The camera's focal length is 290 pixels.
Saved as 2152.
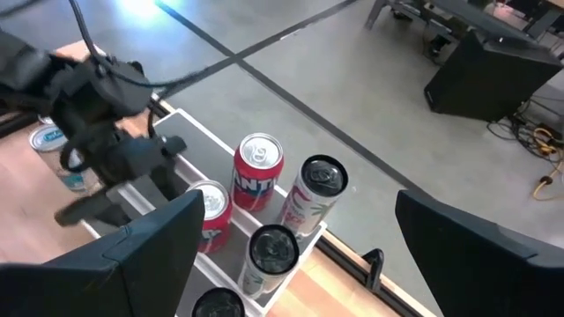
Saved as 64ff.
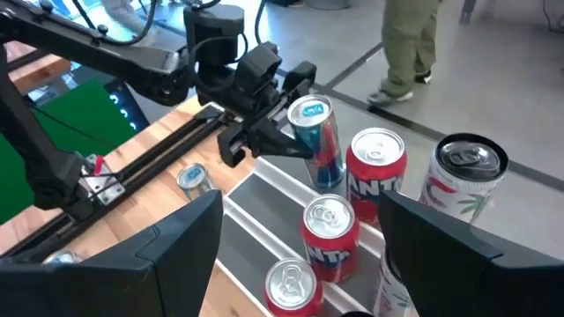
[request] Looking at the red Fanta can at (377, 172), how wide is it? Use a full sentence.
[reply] To grasp the red Fanta can at (377, 172), the gripper must open about 5.9 centimeters.
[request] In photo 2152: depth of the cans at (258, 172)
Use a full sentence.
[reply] Measured from the camera, the cans at (258, 172) is 35.2 centimeters away.
